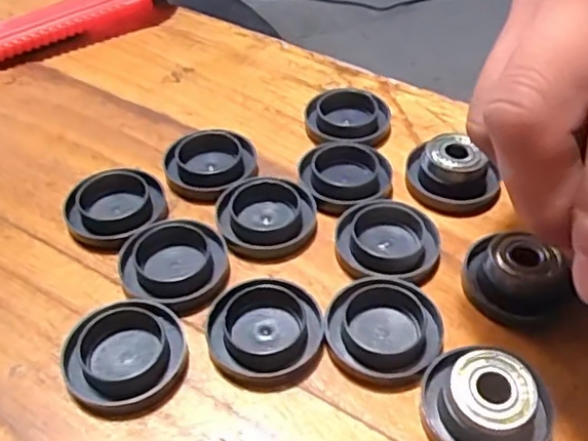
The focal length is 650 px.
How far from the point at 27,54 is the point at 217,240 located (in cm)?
14.7

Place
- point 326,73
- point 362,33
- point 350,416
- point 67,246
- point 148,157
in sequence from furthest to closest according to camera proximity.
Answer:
point 362,33, point 326,73, point 148,157, point 67,246, point 350,416

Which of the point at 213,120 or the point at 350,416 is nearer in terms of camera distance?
the point at 350,416

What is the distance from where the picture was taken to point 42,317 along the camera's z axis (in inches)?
7.63

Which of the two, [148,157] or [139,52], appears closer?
[148,157]

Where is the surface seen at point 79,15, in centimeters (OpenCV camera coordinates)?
(-9.8, -9.3, 29.6)

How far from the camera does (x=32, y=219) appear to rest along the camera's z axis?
221 millimetres

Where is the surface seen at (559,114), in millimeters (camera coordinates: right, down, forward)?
(56, -23, 137)

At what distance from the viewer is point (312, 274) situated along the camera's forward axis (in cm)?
20.5

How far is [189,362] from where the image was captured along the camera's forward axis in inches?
7.11

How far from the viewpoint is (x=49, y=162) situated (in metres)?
0.241

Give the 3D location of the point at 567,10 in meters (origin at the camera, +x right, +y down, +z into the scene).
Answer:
(0.058, -0.045, 0.138)

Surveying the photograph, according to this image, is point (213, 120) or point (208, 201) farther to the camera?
point (213, 120)

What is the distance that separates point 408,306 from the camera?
0.188 m

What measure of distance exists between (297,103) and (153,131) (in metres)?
0.059

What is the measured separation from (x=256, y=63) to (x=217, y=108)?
3.5 centimetres

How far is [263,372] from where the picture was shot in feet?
0.589

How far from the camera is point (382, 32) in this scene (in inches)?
49.90

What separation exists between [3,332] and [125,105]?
0.370 feet

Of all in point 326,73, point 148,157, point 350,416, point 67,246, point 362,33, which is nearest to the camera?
point 350,416

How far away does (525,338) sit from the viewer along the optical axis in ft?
0.614

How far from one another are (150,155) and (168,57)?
6.8 cm
